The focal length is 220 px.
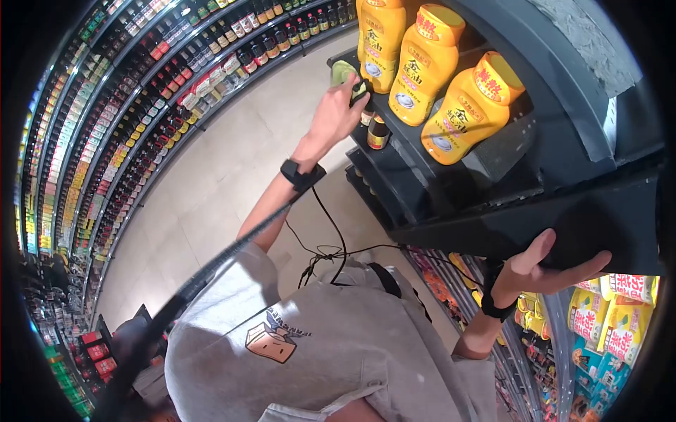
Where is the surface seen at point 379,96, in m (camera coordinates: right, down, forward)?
(0.068, -0.221, 0.364)

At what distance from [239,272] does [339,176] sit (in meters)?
1.43

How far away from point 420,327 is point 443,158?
303mm

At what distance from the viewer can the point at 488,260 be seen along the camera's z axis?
27.0 cm

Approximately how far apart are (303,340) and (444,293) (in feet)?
3.36

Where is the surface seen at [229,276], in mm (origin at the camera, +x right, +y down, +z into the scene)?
(-162, 89, 271)

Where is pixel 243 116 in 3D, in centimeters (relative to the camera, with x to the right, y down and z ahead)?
(-89.2, -86.5, 165.2)

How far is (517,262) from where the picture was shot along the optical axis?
0.16 meters

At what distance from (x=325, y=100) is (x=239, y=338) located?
362 millimetres

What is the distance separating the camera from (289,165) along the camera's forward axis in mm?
339

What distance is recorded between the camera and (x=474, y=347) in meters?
0.27

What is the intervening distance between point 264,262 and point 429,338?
12.28 inches

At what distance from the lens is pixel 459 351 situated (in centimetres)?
30.8

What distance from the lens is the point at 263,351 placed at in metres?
0.18

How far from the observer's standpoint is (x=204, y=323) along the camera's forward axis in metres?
0.17

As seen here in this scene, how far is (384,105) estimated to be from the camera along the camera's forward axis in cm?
36.1

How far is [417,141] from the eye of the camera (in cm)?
35.0

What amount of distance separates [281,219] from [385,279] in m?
0.31
